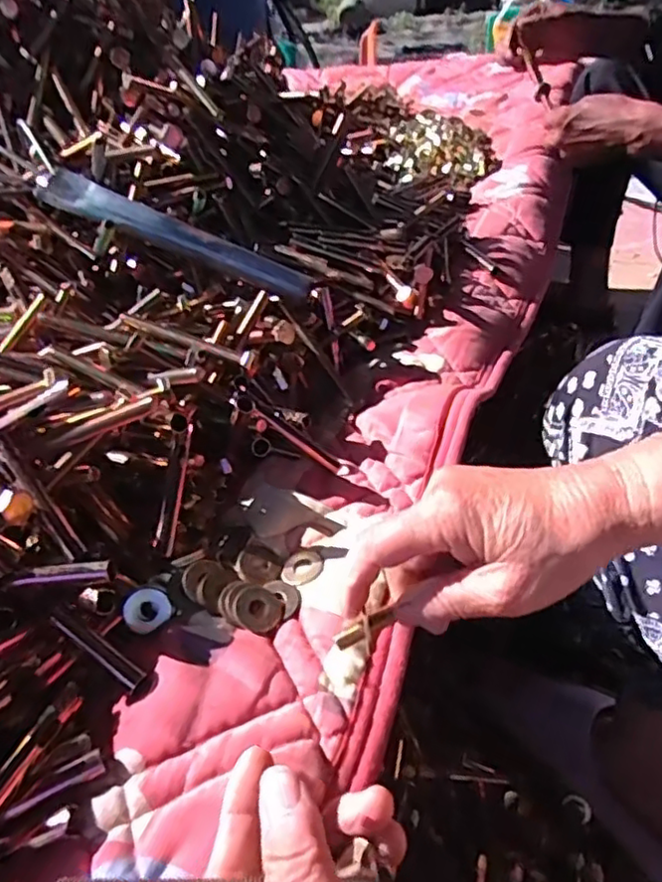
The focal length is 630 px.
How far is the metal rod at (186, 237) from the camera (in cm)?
48.6
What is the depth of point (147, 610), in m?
0.331
